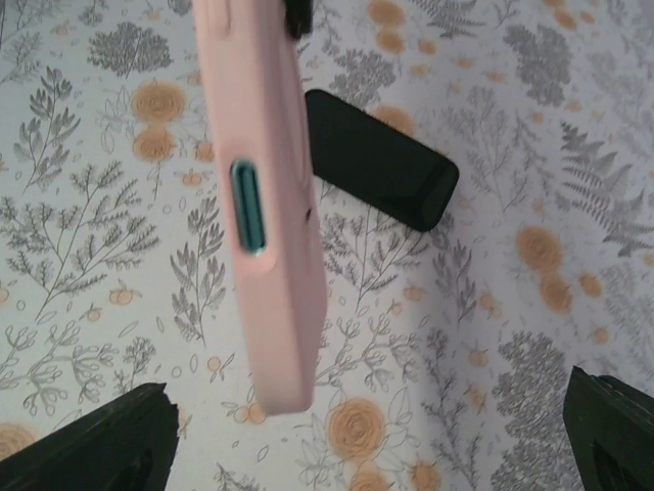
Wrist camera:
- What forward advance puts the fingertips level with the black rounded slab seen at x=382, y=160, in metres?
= 0.293
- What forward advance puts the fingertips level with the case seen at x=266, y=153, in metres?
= 0.012
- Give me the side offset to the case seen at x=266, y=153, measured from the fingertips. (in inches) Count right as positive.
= -0.9
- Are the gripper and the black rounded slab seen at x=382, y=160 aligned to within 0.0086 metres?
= no
